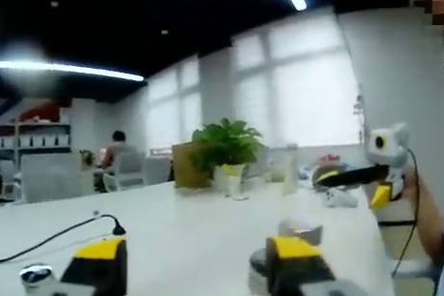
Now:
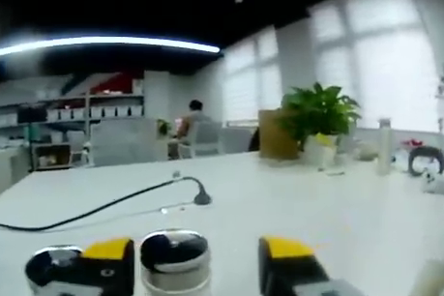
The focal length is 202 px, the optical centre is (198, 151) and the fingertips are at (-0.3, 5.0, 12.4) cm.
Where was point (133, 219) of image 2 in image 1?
[70, 248]
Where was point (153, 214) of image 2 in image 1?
[83, 244]
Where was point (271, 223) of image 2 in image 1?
[181, 248]
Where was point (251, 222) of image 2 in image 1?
[164, 248]
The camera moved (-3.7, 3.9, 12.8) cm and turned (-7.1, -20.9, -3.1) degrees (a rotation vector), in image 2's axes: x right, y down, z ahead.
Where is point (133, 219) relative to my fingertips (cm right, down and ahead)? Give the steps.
Match in image 1: (70, 248)
Lens distortion: too large to triangulate
Depth ≈ 34.6 cm
Right of the camera ≈ -12.0 cm
Down from the camera ≈ 12.6 cm
Offset = (right, down, depth) − fingertips = (-12.0, 12.6, 34.6) − (-0.3, 5.0, 12.4) = (-11.7, 7.6, 22.2) cm
Between the fingers? no
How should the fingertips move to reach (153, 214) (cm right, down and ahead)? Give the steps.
Match in image 1: (83, 244)
Lens distortion: too large to triangulate
Depth ≈ 37.1 cm
Right of the camera ≈ -8.6 cm
Down from the camera ≈ 12.2 cm
Offset = (right, down, depth) − fingertips = (-8.6, 12.2, 37.1) − (-0.3, 5.0, 12.4) = (-8.3, 7.2, 24.7) cm
Between the fingers? no
